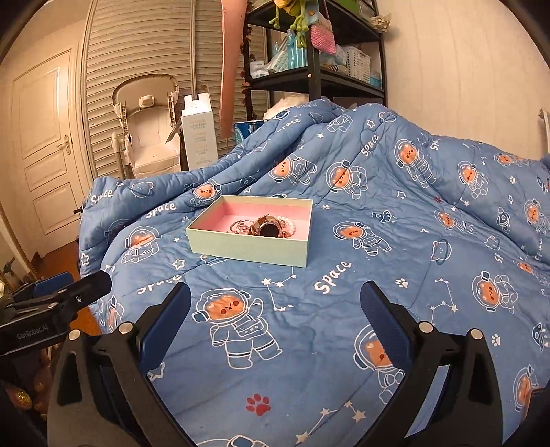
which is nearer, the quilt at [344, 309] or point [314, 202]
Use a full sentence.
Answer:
Between the quilt at [344, 309] and point [314, 202], the one that comes first in depth is the quilt at [344, 309].
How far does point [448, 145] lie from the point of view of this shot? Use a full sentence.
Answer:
Looking through the camera, point [448, 145] is about 417 mm away.
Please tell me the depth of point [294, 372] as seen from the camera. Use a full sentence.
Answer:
Point [294, 372] sits 165 mm from the camera.
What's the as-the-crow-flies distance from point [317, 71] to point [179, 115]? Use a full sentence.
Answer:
distance from point [317, 71] to point [179, 115] is roughly 1065 mm
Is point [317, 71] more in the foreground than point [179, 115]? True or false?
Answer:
True.
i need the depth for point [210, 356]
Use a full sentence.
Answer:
Point [210, 356] is at a depth of 177 mm.
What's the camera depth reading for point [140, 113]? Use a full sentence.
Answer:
Measured from the camera, point [140, 113] is 1090 mm away.
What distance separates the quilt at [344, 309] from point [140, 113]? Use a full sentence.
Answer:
Between the quilt at [344, 309] and point [140, 113], the distance is 1566 mm.
